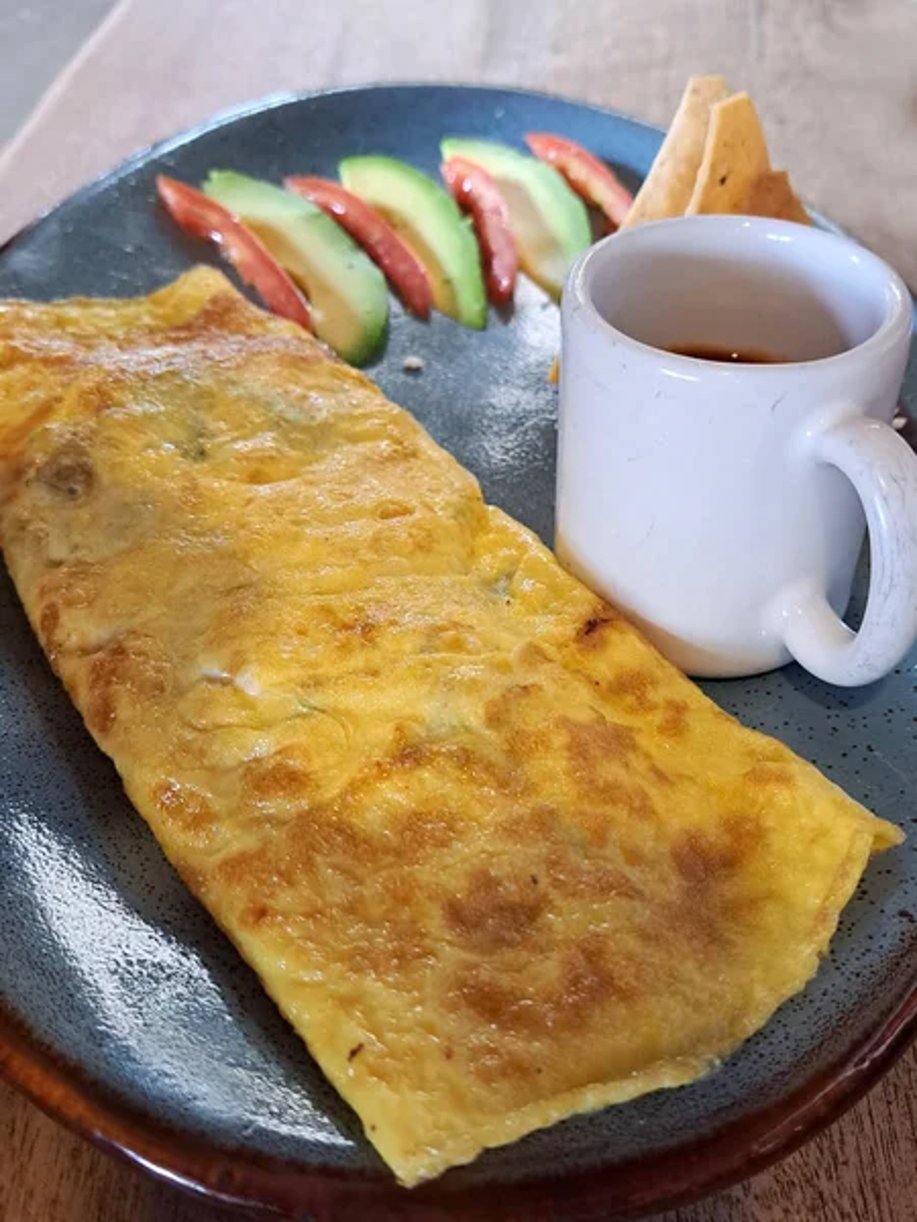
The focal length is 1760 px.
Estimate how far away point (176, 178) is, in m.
0.494
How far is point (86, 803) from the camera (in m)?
0.342
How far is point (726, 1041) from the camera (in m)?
0.304
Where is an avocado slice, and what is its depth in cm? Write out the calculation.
Pixel: (312, 261)
Edges: (229, 170), (382, 341)
Apparent span = sqrt((382 - 229)^2 + (341 - 170)^2) = 229 px
True span: about 6.2 cm
Distance = focal length * true span / apparent span = 1760 * 6.2 / 229 = 47.7 cm
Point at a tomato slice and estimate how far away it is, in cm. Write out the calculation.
Pixel: (235, 247)
Edges: (157, 176), (310, 320)
Apparent span = sqrt((310 - 157)^2 + (320 - 176)^2) = 210 px
True span: about 5.7 cm
Distance = focal length * true span / apparent span = 1760 * 5.7 / 210 = 47.8 cm
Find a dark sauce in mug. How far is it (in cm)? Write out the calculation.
Pixel: (728, 355)
Edges: (667, 349), (785, 359)
Apparent span = sqrt((785 - 667)^2 + (359 - 349)^2) = 118 px
True span: about 2.5 cm
Distance = focal length * true span / apparent span = 1760 * 2.5 / 118 = 37.3 cm
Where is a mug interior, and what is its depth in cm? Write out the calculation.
Pixel: (742, 286)
Edges: (587, 278), (897, 298)
Apparent span = sqrt((897 - 587)^2 + (298 - 278)^2) = 311 px
True span: about 6.5 cm
Distance = focal length * true span / apparent span = 1760 * 6.5 / 311 = 36.8 cm
